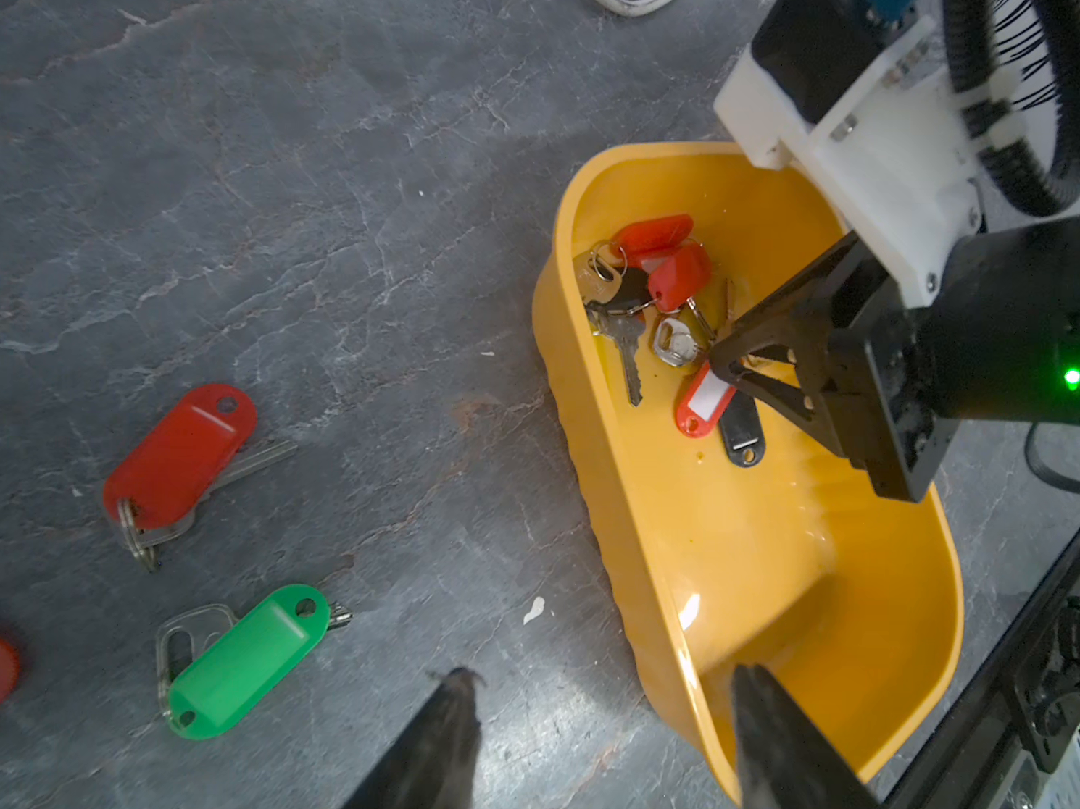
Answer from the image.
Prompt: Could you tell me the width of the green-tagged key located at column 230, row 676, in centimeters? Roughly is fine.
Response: 2 centimeters.

